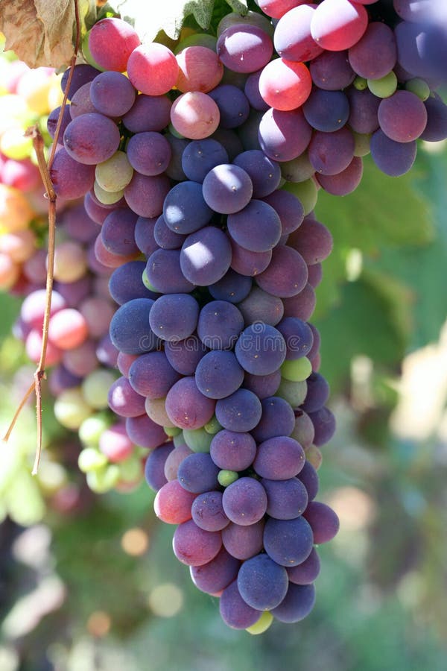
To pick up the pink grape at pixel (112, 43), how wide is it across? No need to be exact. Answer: 16 mm or so.
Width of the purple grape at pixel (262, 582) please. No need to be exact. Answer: Looks like 15 mm.
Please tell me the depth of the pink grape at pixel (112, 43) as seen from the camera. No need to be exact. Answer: Approximately 361 mm.
